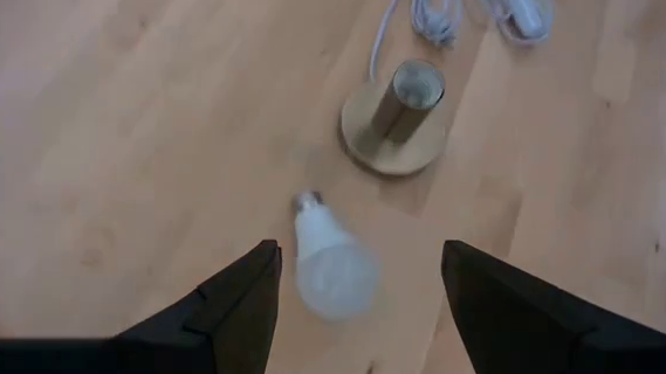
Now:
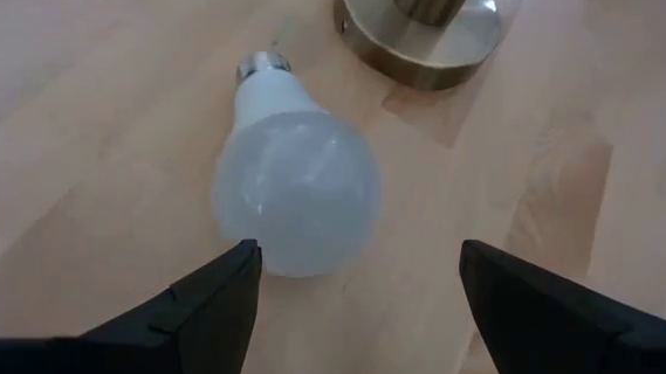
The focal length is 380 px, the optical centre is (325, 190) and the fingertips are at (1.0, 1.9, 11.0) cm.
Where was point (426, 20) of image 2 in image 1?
[396, 139]
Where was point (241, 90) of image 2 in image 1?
[299, 220]
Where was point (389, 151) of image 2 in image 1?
[381, 228]
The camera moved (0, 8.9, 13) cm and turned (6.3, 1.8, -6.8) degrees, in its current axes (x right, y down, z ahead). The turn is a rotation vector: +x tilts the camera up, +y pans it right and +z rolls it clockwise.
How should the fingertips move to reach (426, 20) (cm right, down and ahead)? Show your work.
Same point in image 1: (396, 139)
Lens distortion: small
Corrected for the turn = (396, 139) rotated by (-6.3, -1.8, 6.8) degrees = (386, 189)
Disparity in y = 189 - 20 = 169 px
Pixels from centre = 189 - 190 = -1 px
Depth = (focal length * move down - pixels from centre * move ahead) / disparity = (380 * 8.9 - (-1) * 13) / 169 = (3382 - (-13)) / 169 = 3395 / 169 = 20.1 cm
Right of the camera = (x - centre x) * depth / focal length = (426 - 325) * 20.1 / 380 = 5.3 cm
Down from the camera = (y - centre y) * depth / focal length = (20 - 190) * 20.1 / 380 = -9.0 cm
Offset = (right, down, depth) - fingertips = (5.3, -9.0, 20.1) - (1.0, 1.9, 11.0) = (4.3, -10.9, 9.1) cm
Between the fingers? no
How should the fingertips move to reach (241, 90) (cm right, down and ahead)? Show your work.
Same point in image 1: (299, 220)
Lens distortion: small
Corrected for the turn = (299, 220) rotated by (-6.3, -1.8, 6.8) degrees = (281, 259)
Disparity in y = 259 - 90 = 169 px
Pixels from centre = 259 - 190 = 69 px
Depth = (focal length * move down - pixels from centre * move ahead) / disparity = (380 * 8.9 - 69 * 13) / 169 = (3382 - 897) / 169 = 2485 / 169 = 14.7 cm
Right of the camera = (x - centre x) * depth / focal length = (241 - 325) * 14.7 / 380 = -3.2 cm
Down from the camera = (y - centre y) * depth / focal length = (90 - 190) * 14.7 / 380 = -3.9 cm
Offset = (right, down, depth) - fingertips = (-3.2, -3.9, 14.7) - (1.0, 1.9, 11.0) = (-4.2, -5.8, 3.7) cm
Between the fingers? no
